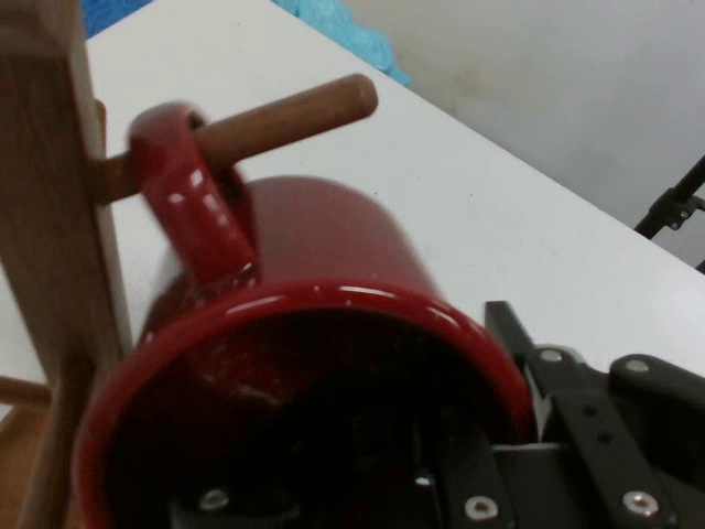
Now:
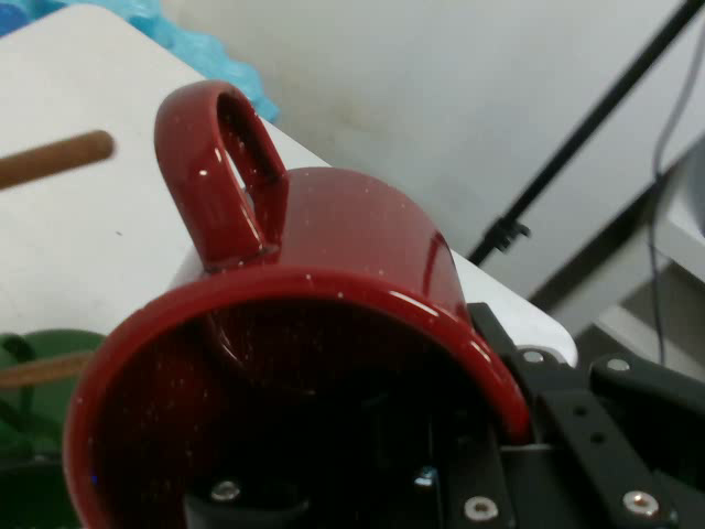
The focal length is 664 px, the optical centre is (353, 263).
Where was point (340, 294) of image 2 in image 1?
moved
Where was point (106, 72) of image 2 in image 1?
[234, 46]
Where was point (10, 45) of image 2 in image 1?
[135, 22]
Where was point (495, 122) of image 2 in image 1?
[649, 83]
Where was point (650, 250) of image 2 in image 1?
out of view
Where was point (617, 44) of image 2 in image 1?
out of view
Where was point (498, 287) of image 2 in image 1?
[685, 272]
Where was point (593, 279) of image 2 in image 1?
out of view
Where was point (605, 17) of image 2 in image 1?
out of view
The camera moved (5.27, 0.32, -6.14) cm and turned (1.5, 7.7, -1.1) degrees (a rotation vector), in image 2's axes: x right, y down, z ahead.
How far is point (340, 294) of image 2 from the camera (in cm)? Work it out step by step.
Match in image 1: it moved, so can't triangulate
Depth ≈ 11.5 cm
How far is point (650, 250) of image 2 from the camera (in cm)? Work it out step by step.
Match in image 1: out of view, so can't triangulate
Depth ≈ 86.3 cm
